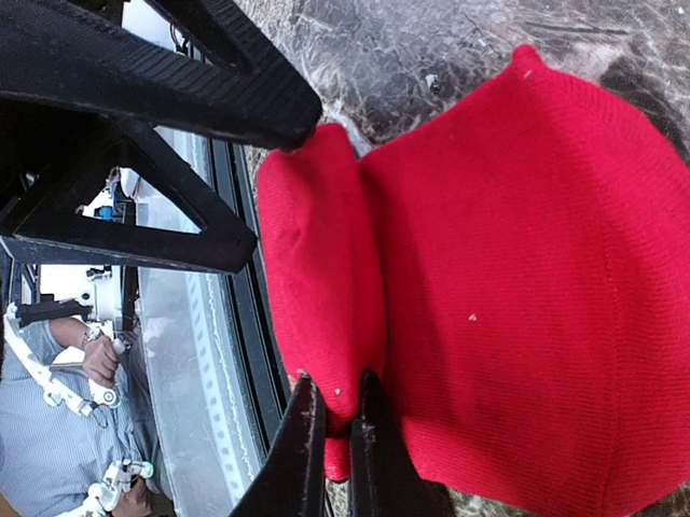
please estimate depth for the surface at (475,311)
Approximately 6.6 centimetres.

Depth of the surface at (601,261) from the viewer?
Approximately 4.7 centimetres.

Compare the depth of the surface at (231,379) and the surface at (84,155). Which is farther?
The surface at (231,379).

